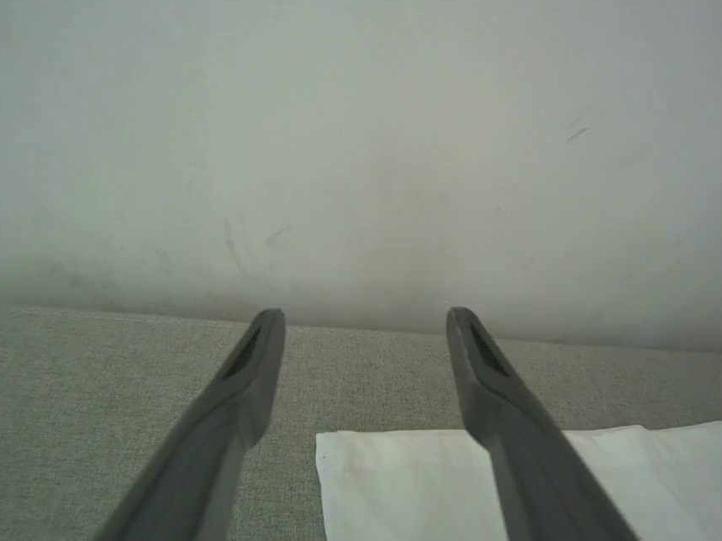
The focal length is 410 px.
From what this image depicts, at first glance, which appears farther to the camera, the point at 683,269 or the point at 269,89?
the point at 683,269

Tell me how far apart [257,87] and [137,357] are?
0.565ft

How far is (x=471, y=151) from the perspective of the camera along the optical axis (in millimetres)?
262

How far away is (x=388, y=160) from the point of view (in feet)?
0.887

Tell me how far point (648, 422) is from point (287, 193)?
28.4 centimetres

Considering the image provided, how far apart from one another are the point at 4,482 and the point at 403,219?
26.6 cm

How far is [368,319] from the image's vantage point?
0.409 meters

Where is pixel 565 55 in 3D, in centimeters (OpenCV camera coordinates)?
(11.3, -11.9, 21.7)

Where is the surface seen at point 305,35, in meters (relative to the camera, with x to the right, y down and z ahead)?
(-0.029, -0.123, 0.213)

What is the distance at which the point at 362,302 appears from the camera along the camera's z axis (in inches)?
15.29

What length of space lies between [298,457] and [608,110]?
26.5 centimetres

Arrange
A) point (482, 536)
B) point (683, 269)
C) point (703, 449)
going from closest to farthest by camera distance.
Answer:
point (482, 536) → point (703, 449) → point (683, 269)

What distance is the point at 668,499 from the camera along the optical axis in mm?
210

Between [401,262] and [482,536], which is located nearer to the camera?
[482,536]

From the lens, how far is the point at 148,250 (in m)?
0.350

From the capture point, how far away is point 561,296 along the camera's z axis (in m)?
0.369

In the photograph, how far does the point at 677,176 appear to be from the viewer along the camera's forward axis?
268 millimetres
